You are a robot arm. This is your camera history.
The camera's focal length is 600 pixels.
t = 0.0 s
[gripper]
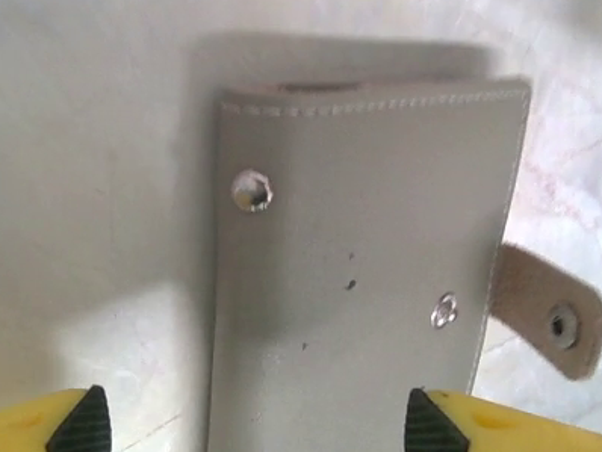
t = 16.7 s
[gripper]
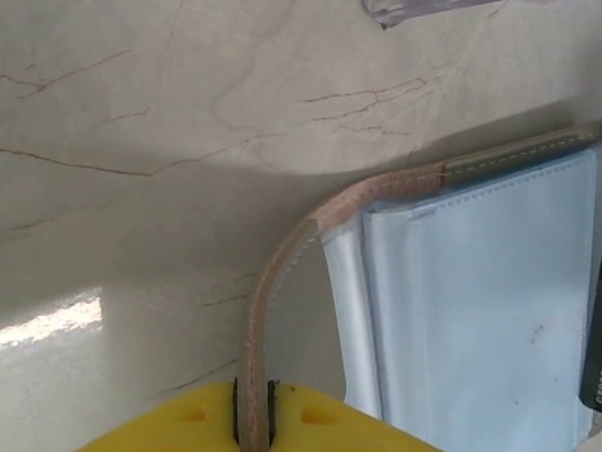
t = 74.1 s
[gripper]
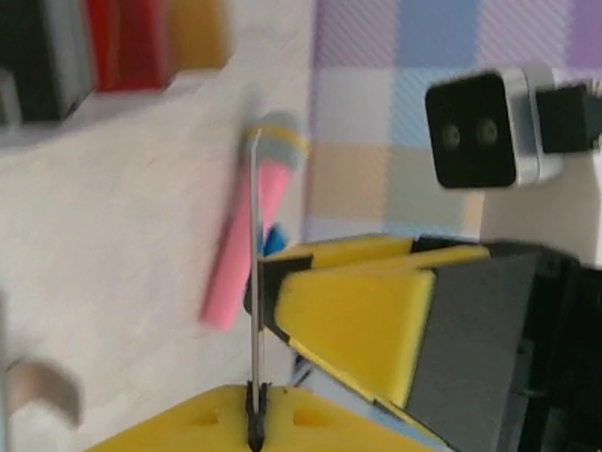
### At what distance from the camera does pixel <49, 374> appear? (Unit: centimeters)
27.5 cm

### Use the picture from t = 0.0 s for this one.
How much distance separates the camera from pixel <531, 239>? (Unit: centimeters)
18.9 cm

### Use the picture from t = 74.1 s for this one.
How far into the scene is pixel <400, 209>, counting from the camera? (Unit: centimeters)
70.0 cm

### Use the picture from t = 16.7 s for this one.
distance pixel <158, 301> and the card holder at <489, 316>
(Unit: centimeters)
8.2 cm

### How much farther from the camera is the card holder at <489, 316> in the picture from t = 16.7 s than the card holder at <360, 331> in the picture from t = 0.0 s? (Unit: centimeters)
3.0 cm

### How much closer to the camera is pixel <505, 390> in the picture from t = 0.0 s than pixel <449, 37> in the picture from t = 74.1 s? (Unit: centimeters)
45.0 cm

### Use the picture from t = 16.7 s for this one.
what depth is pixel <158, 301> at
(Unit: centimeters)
12.3 cm

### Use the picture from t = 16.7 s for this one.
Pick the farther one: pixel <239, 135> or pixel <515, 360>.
pixel <515, 360>

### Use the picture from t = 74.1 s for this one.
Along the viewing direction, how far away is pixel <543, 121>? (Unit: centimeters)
19.7 cm

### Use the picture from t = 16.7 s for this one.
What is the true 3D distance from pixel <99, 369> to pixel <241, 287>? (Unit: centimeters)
3.4 cm

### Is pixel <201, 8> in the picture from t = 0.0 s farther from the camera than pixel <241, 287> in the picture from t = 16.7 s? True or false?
false

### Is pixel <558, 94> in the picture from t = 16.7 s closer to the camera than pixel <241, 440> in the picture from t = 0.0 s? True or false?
false

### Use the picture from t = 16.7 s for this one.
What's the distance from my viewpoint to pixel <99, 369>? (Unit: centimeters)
12.2 cm

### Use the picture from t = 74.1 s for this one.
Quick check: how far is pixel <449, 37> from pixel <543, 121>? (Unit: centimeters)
50.4 cm

